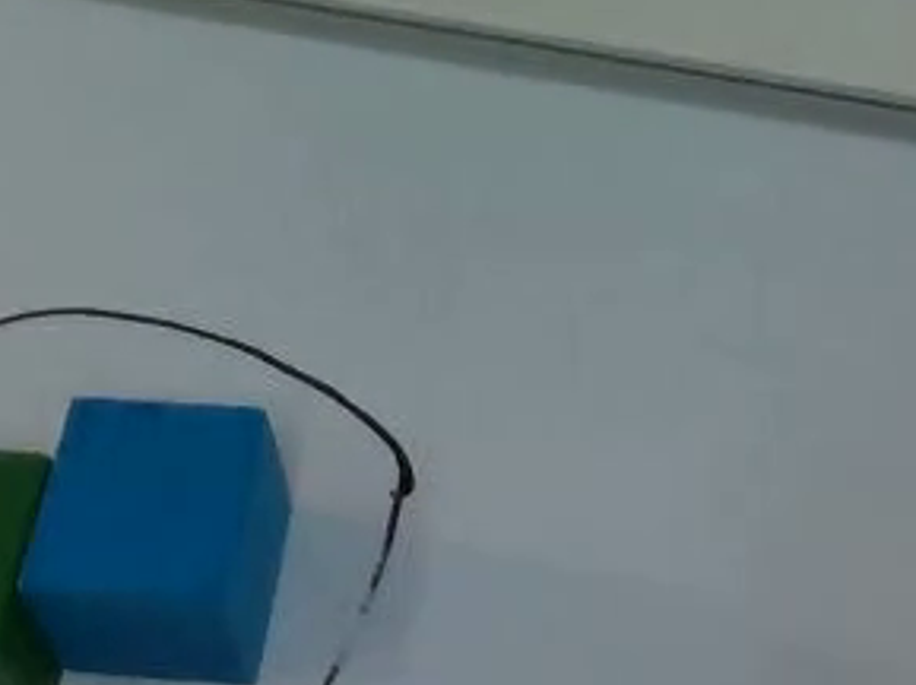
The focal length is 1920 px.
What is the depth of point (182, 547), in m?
0.44
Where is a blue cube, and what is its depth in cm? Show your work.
Position in the image: (153, 556)
Edges: (145, 673), (165, 405)
Size in pixels = sqrt((165 - 145)**2 + (673 - 405)**2) = 269 px
Actual size ~ 6.5 cm
Distance = focal length * actual size / size in pixels = 1920 * 6.5 / 269 = 46.4 cm
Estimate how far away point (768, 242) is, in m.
0.54
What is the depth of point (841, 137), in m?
0.56
